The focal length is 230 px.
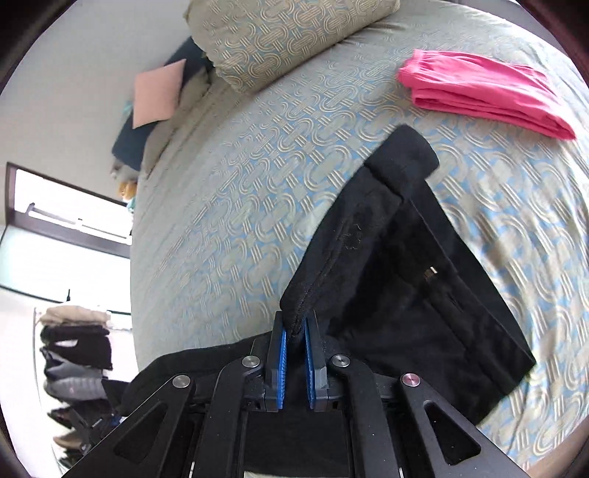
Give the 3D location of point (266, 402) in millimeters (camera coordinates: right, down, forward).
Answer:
(-9, 47, 60)

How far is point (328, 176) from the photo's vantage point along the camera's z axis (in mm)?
277

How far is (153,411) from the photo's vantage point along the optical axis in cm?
4.6

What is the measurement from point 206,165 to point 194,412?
538mm

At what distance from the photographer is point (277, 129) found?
1.162 ft

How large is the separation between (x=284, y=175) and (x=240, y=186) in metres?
0.10

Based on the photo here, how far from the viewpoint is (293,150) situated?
1.053 feet

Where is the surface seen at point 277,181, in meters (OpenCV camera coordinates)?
(-0.025, -0.111, 0.330)

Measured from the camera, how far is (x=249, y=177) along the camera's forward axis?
371mm

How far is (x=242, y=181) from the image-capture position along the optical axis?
0.38 meters

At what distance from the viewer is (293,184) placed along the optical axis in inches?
12.14

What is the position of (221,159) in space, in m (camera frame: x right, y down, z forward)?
(-0.159, -0.209, 0.447)

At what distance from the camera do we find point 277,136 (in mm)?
350

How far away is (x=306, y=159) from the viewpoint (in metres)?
0.30

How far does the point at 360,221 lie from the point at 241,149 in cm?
35.6
